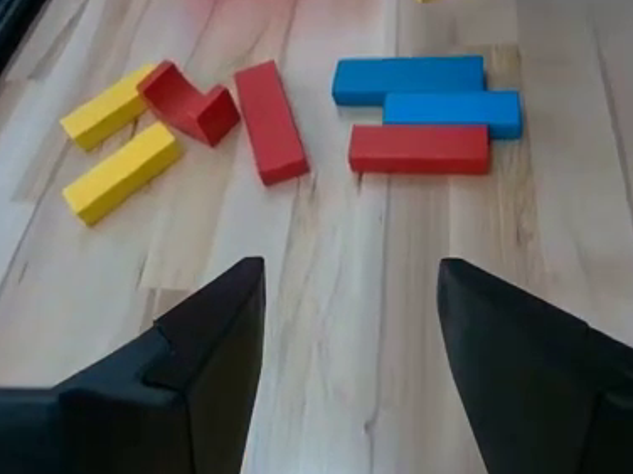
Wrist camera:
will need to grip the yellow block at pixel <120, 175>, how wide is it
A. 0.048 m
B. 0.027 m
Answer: B
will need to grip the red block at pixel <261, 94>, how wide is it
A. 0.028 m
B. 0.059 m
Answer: A
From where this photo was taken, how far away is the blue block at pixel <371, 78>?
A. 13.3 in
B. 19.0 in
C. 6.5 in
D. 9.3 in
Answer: A
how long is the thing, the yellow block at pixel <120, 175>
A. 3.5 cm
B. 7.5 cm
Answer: B
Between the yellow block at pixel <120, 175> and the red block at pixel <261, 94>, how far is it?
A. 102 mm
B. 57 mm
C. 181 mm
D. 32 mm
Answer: A
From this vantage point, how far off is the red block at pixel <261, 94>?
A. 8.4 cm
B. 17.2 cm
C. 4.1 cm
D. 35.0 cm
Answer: D
